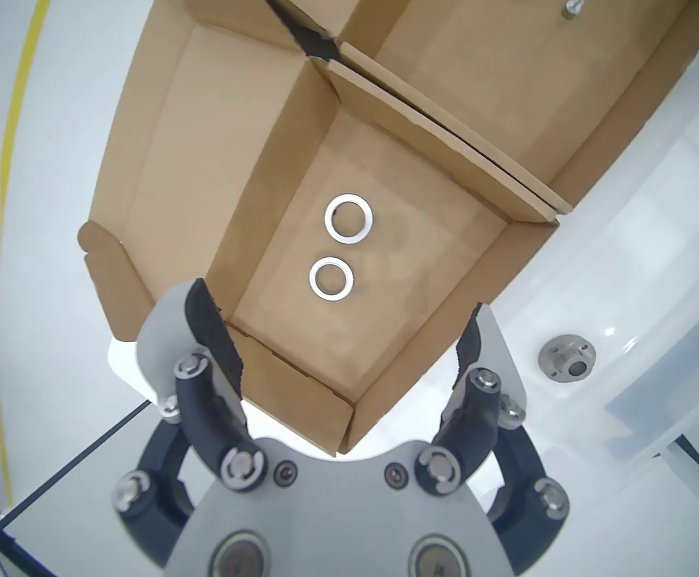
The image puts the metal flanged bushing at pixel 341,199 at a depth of 26 centimeters.
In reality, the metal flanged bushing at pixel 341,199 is 5 centimeters wide.
